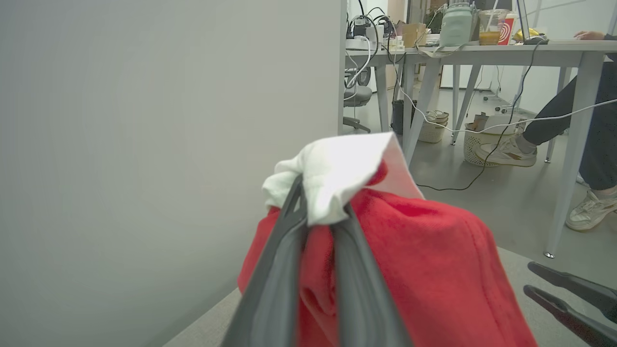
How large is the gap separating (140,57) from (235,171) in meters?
0.261

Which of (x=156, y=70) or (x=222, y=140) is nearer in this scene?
(x=156, y=70)

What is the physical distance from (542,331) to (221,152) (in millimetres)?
610

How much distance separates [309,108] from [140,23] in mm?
395

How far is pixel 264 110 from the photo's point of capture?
0.521 m

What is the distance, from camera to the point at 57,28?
9.34 inches

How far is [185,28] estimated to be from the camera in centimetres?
33.7

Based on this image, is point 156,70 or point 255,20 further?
point 255,20

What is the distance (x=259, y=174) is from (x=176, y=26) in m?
0.326

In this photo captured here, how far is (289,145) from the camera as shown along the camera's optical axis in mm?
615

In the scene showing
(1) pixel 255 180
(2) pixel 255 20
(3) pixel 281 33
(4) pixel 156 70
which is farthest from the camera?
(1) pixel 255 180

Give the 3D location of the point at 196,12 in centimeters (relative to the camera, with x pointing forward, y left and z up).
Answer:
(34.1, 16.4, 22.7)

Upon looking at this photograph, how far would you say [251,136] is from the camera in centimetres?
51.8

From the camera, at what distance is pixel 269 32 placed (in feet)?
1.499

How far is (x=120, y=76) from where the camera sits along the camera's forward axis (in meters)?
0.300

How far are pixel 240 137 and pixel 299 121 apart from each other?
0.175 metres

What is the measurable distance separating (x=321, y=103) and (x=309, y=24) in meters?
0.194

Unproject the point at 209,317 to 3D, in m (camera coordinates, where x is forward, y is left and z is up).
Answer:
(0.359, 0.152, -0.237)

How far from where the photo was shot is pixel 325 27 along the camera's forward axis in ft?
1.832

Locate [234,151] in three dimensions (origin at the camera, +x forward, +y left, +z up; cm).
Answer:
(49.1, 15.2, 3.0)

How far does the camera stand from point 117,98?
0.996ft

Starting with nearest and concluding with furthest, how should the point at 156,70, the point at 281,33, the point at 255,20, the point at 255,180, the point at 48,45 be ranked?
the point at 48,45, the point at 156,70, the point at 255,20, the point at 281,33, the point at 255,180

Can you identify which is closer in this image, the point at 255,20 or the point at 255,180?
the point at 255,20
